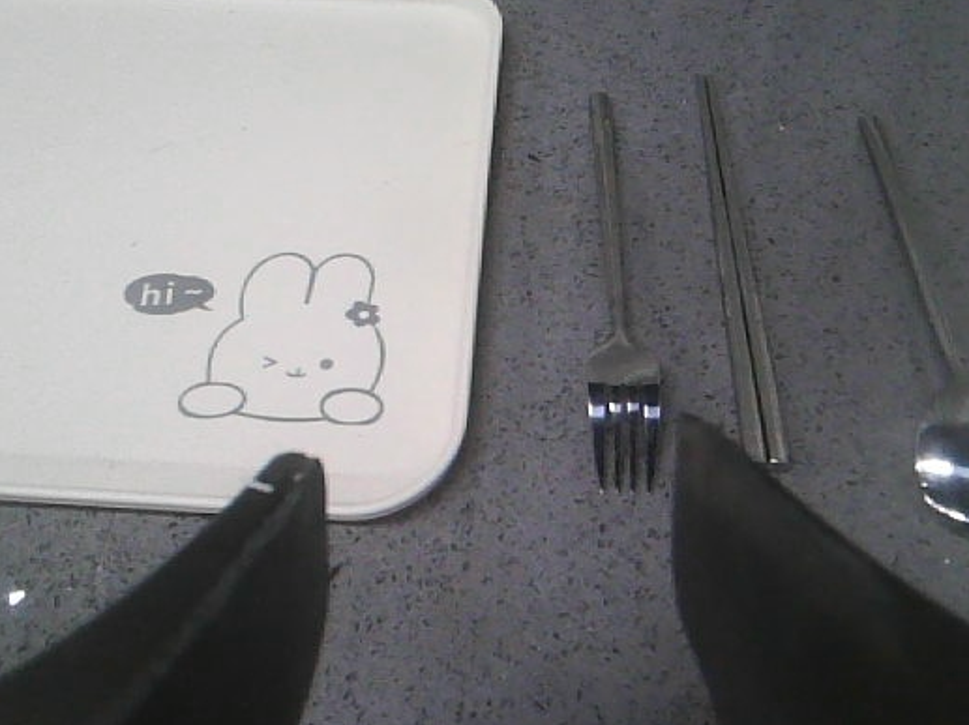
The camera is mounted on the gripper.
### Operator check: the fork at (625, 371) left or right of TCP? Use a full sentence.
Relative to the gripper, the fork at (625, 371) is on the right.

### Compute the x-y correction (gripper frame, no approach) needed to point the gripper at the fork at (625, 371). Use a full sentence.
The in-plane displacement from the gripper axis to the fork at (625, 371) amounts to 1.7 inches to the right and 2.9 inches down.

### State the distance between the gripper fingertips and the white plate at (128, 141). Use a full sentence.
The gap from the gripper tips to the white plate at (128, 141) is around 12.5 inches.

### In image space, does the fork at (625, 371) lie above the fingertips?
Yes.

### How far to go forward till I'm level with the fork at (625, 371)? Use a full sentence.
The remaining forward travel before the fingers are even with the fork at (625, 371) is 7.1 inches.

